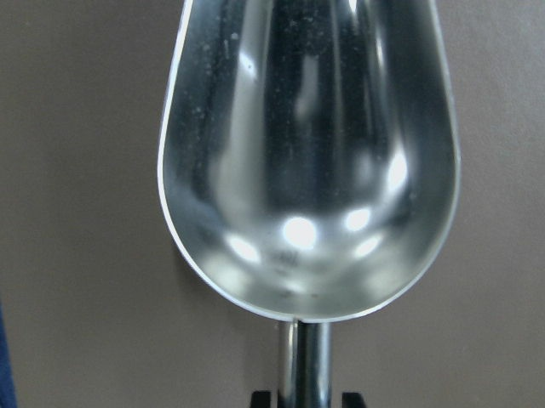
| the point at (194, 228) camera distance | 14 cm |
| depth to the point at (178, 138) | 14 cm |
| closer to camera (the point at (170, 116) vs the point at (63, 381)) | The point at (170, 116) |
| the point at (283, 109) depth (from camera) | 16 cm |
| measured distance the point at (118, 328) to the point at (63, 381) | 4 cm |
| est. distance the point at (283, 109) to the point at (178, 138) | 4 cm |
